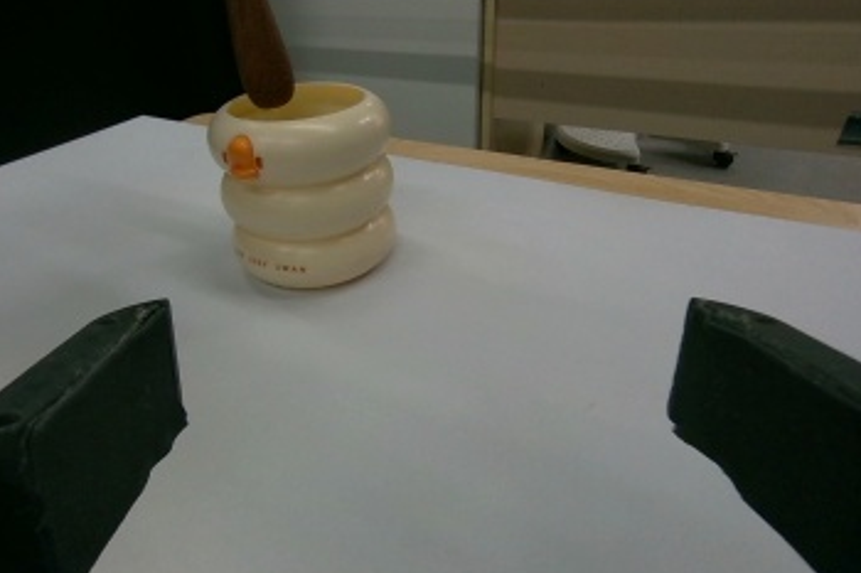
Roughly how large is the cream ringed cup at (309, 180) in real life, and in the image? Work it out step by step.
Real size ~ 11.4 cm
Edges: (288, 84), (332, 284)
Apparent size = sqrt((332 - 288)**2 + (284 - 84)**2) = 205 px
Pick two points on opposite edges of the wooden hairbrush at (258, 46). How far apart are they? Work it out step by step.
Real size ~ 2.6 cm
Edges: (234, 53), (282, 41)
Apparent size = sqrt((282 - 234)**2 + (53 - 41)**2) = 49 px
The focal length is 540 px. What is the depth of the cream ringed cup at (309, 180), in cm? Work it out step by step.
Depth = focal length * real size / apparent size = 540 * 11.4 / 205 = 30.0 cm
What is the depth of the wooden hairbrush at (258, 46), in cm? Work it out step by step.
Depth = focal length * real size / apparent size = 540 * 2.6 / 49 = 28.7 cm
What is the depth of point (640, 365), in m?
0.25
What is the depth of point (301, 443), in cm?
22.4
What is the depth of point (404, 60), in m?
1.54
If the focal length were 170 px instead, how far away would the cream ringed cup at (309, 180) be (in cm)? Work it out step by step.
Depth = focal length * real size / apparent size = 170 * 11.4 / 205 = 9.5 cm
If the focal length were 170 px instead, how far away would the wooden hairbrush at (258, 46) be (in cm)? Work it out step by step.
Depth = focal length * real size / apparent size = 170 * 2.6 / 49 = 9.0 cm
